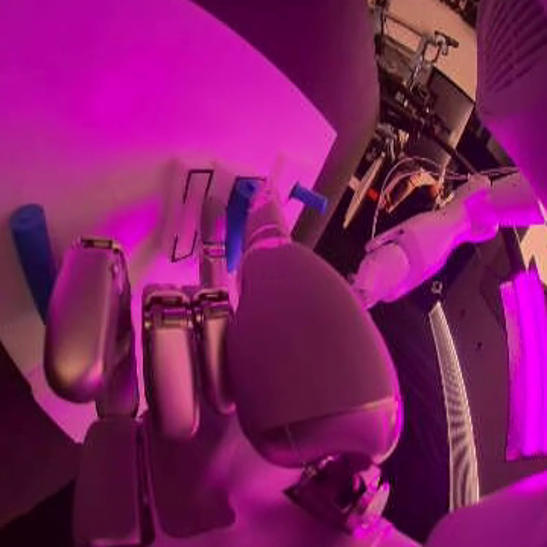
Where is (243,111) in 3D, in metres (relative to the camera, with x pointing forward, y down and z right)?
(0.122, -0.089, -0.018)

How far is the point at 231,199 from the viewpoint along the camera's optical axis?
13.2 centimetres

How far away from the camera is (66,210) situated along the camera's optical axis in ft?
0.192

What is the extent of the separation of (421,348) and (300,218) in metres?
2.382

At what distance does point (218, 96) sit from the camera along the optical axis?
0.323 feet

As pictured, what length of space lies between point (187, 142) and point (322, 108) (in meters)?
0.185

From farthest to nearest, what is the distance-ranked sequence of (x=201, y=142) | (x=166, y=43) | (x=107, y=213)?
(x=201, y=142) > (x=107, y=213) > (x=166, y=43)

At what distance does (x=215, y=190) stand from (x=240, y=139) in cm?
4.1

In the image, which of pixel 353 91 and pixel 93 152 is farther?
pixel 353 91

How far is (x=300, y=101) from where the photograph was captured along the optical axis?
168 millimetres

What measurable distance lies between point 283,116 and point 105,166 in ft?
0.478

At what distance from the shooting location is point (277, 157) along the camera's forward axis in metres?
0.189

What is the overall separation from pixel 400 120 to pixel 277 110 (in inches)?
24.66

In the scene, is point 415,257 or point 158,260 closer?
point 158,260

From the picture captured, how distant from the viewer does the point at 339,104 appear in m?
0.245

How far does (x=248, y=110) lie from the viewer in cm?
12.4

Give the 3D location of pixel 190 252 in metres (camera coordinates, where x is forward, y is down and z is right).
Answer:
(0.141, -0.012, -0.060)

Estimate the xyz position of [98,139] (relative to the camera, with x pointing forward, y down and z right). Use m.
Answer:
(0.058, -0.045, -0.073)

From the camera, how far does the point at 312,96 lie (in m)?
0.180

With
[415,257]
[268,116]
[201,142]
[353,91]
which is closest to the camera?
[201,142]

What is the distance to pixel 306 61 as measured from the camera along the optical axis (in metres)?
0.141

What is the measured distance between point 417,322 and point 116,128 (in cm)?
293.7

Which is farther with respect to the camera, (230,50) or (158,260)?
(158,260)
